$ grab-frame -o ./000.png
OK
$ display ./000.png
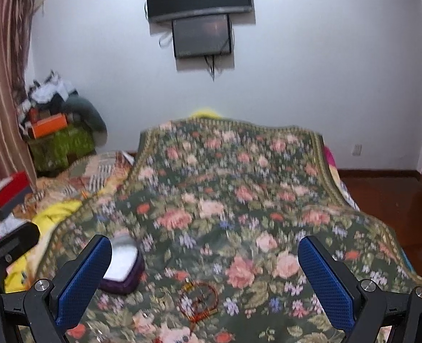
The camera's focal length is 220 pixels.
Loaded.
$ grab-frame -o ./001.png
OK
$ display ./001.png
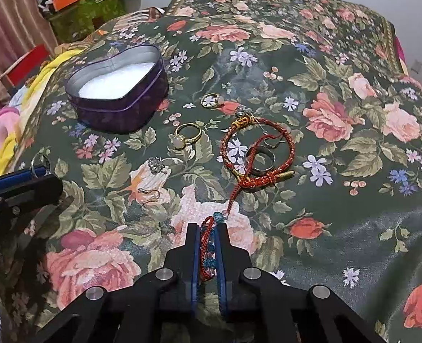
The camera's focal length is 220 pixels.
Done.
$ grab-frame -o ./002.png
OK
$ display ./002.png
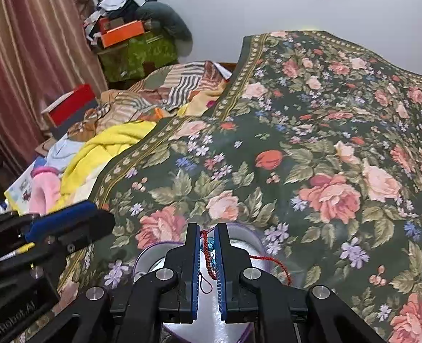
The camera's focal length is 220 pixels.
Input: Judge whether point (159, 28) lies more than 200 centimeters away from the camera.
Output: no
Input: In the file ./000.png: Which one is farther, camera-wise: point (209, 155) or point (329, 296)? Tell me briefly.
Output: For point (209, 155) versus point (329, 296), the deeper object is point (209, 155).
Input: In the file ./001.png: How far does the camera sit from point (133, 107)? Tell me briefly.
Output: The distance from the camera to point (133, 107) is 16 centimeters.
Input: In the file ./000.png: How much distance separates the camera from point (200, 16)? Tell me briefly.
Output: The distance from the camera to point (200, 16) is 125 centimeters.
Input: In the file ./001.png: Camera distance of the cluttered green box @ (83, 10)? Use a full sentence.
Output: The camera depth at the cluttered green box @ (83, 10) is 100 centimeters.
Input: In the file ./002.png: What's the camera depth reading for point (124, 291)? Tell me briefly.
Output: From the lens, point (124, 291) is about 7 centimeters away.
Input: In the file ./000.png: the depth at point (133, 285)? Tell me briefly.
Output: The z-distance from the camera to point (133, 285) is 27 centimeters.
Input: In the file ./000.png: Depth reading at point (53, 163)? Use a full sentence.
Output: The estimated depth of point (53, 163) from the camera is 144 centimeters.
